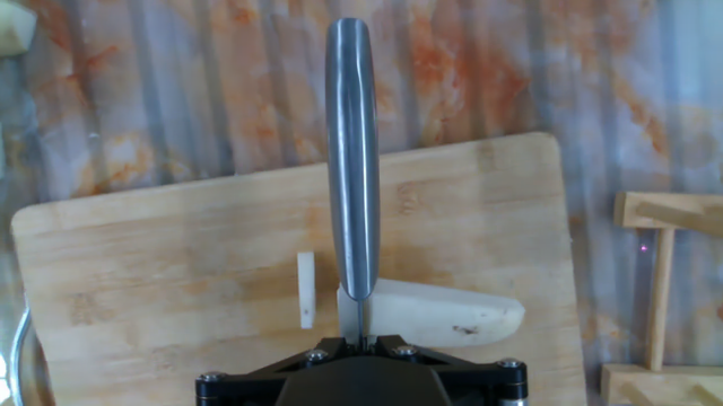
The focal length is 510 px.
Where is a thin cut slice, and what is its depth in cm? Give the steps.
Location: (305, 290)
Endpoints: (305, 253), (308, 328)
Apparent size = sqrt((308 - 305)**2 + (328 - 253)**2) = 75 px
True size ~ 4.6 cm
Distance = focal length * true size / apparent size = 510 * 4.6 / 75 = 31.3 cm
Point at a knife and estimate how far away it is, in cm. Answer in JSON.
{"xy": [353, 169], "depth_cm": 16.1}
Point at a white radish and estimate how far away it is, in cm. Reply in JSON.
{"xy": [440, 312], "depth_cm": 25.4}
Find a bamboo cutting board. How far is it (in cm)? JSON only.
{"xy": [148, 259], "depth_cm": 31.5}
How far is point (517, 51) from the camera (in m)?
0.315
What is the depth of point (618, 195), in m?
0.321
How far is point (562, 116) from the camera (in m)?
0.319
